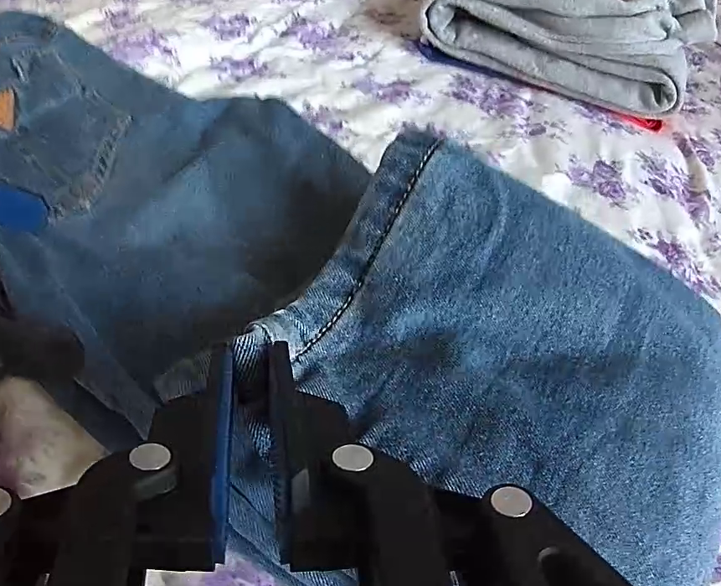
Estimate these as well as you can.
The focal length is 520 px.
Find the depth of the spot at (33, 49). About 24.3 centimeters
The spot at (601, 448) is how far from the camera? About 12.3 centimeters
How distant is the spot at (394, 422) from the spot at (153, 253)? About 11.9 centimeters
